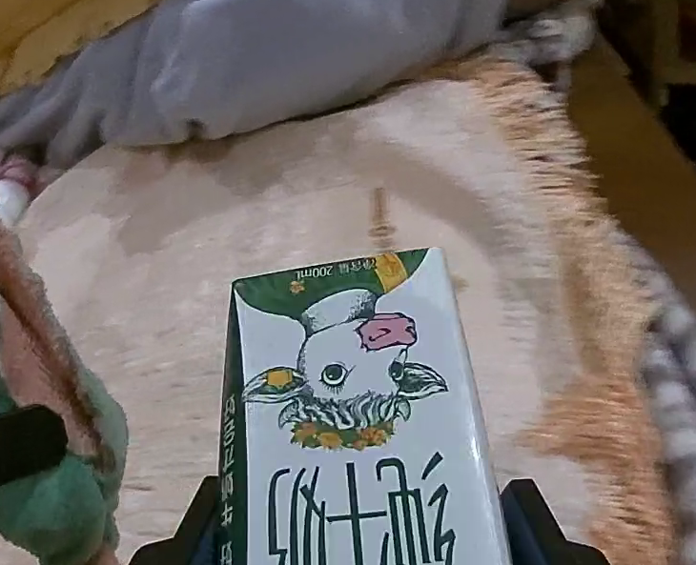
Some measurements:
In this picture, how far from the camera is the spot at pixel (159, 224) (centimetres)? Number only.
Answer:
43.0
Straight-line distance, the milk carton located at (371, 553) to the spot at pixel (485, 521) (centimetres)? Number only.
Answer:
1.8
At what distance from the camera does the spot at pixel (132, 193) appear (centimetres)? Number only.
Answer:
48.0
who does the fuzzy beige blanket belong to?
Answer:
Can't tell from the photo.
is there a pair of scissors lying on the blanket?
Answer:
No, there are no scissors in view.
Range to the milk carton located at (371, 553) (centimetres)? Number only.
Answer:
8.2
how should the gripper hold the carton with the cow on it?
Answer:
Grip it gently by its two sides so the thin cardboard doesn't get crushed.
